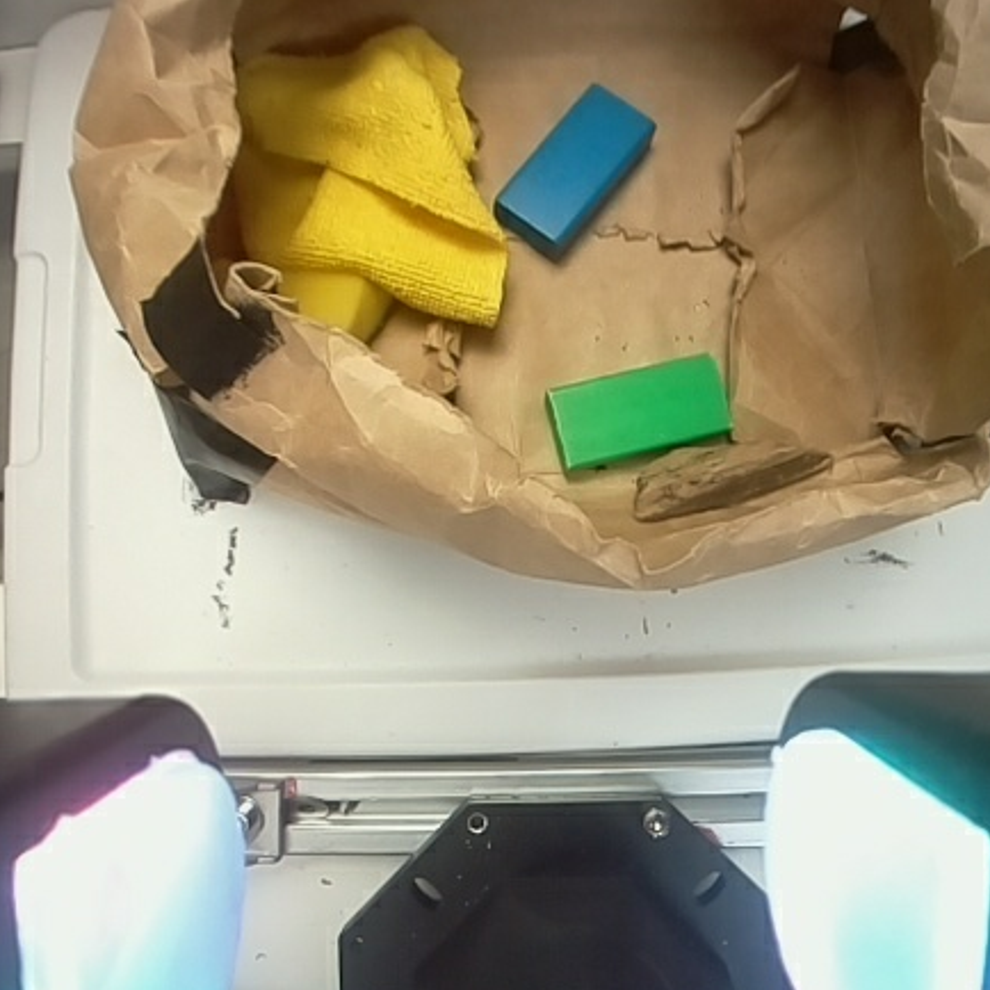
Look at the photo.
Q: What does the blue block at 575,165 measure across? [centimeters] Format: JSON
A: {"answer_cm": 3}
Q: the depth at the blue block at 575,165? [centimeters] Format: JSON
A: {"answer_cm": 27}
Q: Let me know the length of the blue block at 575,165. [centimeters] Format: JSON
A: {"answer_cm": 6}
